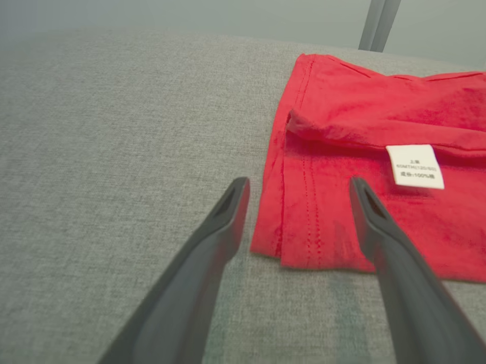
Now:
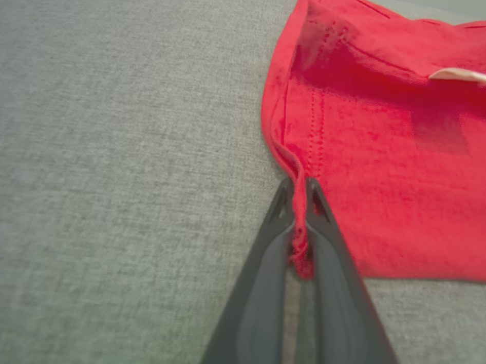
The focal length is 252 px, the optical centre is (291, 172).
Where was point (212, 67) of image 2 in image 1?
[231, 126]
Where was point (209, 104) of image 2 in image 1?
[230, 155]
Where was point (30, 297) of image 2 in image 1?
[115, 292]
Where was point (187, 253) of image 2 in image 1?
hidden
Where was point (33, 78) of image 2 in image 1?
[101, 140]
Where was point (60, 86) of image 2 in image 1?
[122, 145]
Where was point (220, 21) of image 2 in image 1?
[235, 89]
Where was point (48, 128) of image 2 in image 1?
[117, 177]
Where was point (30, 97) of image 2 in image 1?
[101, 154]
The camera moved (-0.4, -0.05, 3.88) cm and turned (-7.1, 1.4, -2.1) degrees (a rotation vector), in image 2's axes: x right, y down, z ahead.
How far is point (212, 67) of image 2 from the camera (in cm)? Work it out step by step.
In image 1: (231, 126)
Lens distortion: small
With the camera's turn undone = (231, 126) rotated by (7.1, -1.4, 2.1) degrees = (225, 90)
Shift in y = 90 - 67 = 23 px
Pixels from centre = 90 - 172 = -82 px
Depth = (focal length * move down - pixels from centre * move ahead) / shift = (252 * (-0.05) - (-82) * 3.88) / 23 = (-12.6 - (-318.16)) / 23 = 305.56 / 23 = 13.3 cm
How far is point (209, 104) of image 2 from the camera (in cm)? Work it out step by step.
In image 1: (230, 155)
Lens distortion: small
With the camera's turn undone = (230, 155) rotated by (7.1, -1.4, 2.1) degrees = (224, 121)
Shift in y = 121 - 104 = 17 px
Pixels from centre = 121 - 172 = -51 px
Depth = (focal length * move down - pixels from centre * move ahead) / shift = (252 * (-0.05) - (-51) * 3.88) / 17 = (-12.6 - (-197.88)) / 17 = 185.28 / 17 = 10.9 cm
